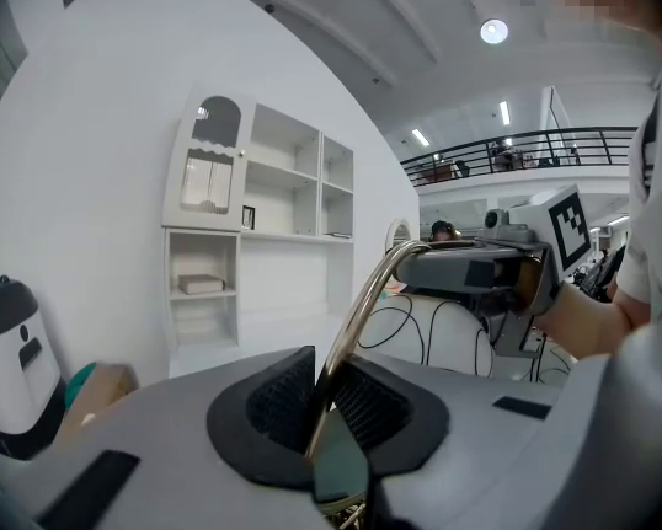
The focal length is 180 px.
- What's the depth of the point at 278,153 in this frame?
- 1.00 metres
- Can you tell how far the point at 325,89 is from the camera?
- 1.20 metres
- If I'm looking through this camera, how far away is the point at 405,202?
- 2.10 metres
